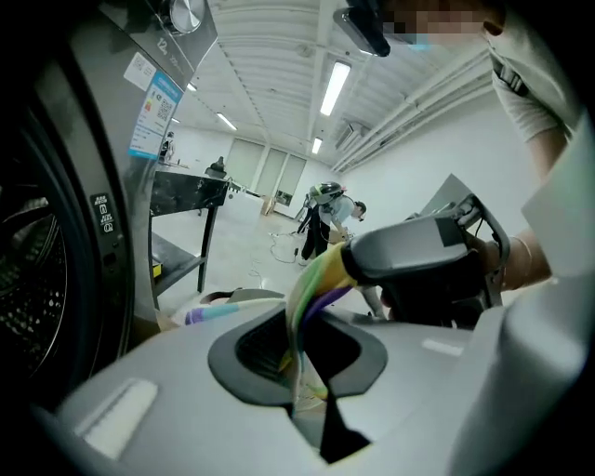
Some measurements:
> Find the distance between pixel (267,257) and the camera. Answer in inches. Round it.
78
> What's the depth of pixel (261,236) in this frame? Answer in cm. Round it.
268
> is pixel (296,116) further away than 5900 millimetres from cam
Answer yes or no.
No
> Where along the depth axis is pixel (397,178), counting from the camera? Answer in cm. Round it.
176
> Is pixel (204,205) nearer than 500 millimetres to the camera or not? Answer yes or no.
No
